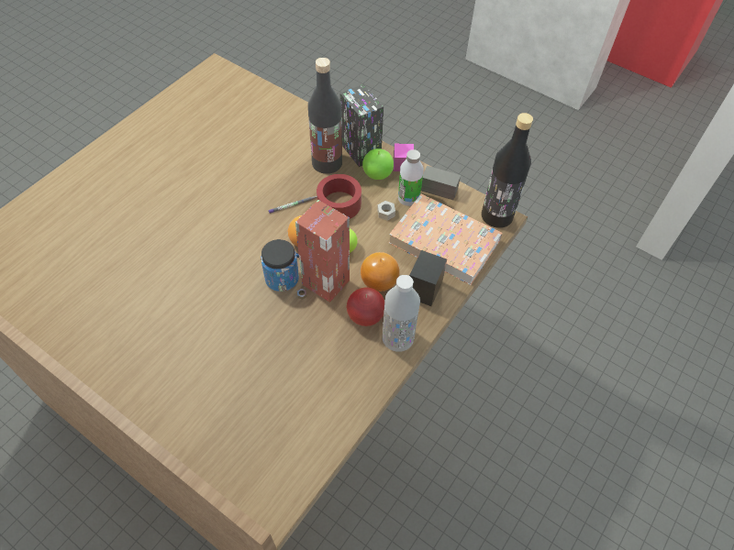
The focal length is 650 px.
**Question:** nearer the camera? the box at pixel column 324, row 249 or the bottle at pixel column 325, row 122
**Answer:** The box.

**Question:** nearer the camera? point column 696, row 323 or the book at pixel column 446, row 237
**Answer:** The book at pixel column 446, row 237.

**Question:** nearer the camera? point column 315, row 147 or point column 6, row 515
**Answer:** Point column 315, row 147.

**Question:** nearer the camera? point column 304, row 280 or point column 249, row 157
**Answer:** Point column 304, row 280.

**Question:** How far away from the viewer does point column 295, row 269 sit?
**Answer:** 1.37 m.

**Question:** Measure the straight-line distance from the book at pixel column 446, row 237 to point column 6, row 515.
**Answer:** 1.46 m.

